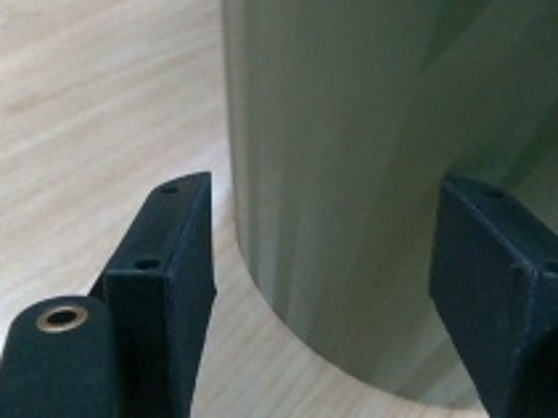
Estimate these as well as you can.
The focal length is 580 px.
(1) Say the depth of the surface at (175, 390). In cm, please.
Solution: ~8.0 centimeters
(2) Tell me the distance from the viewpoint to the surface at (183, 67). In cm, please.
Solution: ~28.2 centimeters
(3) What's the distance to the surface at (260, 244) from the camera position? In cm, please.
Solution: ~18.7 centimeters
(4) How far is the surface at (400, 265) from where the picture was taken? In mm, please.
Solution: ~134 millimeters
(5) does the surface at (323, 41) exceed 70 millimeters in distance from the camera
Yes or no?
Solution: Yes
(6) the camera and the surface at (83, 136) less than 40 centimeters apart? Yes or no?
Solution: Yes
